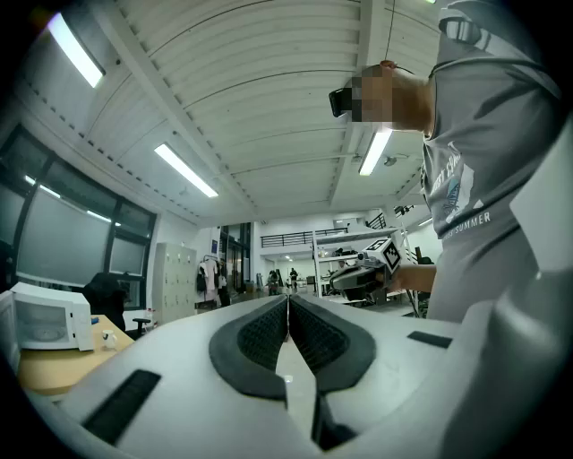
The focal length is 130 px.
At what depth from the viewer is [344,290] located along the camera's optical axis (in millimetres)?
303

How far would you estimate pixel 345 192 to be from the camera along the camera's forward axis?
3034 mm

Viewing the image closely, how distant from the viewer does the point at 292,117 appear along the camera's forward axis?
137.5 cm

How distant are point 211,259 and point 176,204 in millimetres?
1927

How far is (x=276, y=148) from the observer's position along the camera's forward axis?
1821mm

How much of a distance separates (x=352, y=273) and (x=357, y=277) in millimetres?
17

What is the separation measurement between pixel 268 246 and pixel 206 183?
3619 millimetres

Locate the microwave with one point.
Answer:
(49,319)

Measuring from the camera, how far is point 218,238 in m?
4.737

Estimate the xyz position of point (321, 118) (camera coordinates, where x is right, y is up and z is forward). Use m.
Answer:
(0.412, 1.387, 1.389)

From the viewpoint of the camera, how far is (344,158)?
1.859 m

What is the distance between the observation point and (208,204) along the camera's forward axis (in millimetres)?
3162

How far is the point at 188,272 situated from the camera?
271.3 centimetres

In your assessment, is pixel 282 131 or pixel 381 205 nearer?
pixel 282 131

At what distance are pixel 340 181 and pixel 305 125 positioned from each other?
4.039 ft

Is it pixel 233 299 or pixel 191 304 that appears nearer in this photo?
pixel 191 304

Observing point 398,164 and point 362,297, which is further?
point 398,164

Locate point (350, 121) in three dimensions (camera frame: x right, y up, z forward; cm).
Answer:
(76.2, 134.0, 132.6)
